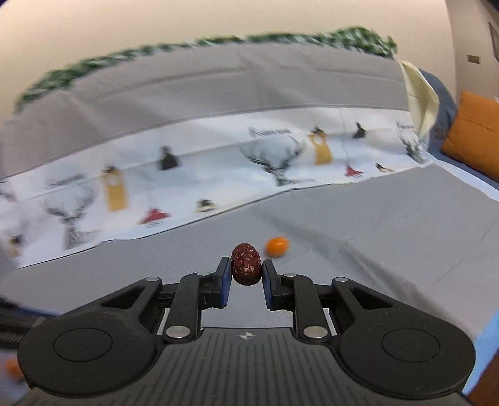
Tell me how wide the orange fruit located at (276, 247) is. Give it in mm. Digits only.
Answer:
42
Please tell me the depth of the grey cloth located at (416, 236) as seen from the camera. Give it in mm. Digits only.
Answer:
388
